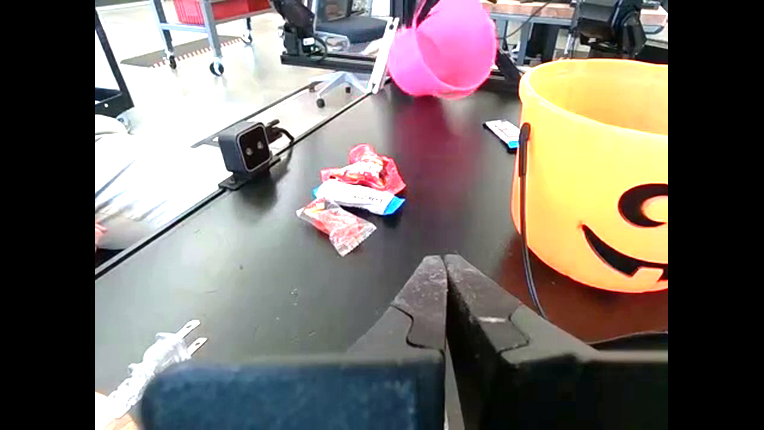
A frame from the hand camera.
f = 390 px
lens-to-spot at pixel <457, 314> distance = 8.4 cm
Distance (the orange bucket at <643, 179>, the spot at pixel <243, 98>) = 342.5 cm
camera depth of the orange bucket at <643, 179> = 21.4 cm
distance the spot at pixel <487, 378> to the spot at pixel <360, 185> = 34.1 cm
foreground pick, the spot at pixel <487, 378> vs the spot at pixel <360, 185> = The spot at pixel <487, 378>
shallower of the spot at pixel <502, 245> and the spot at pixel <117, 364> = The spot at pixel <117, 364>
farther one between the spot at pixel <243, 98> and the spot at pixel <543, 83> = The spot at pixel <243, 98>
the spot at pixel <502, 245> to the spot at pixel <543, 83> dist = 13.8 cm
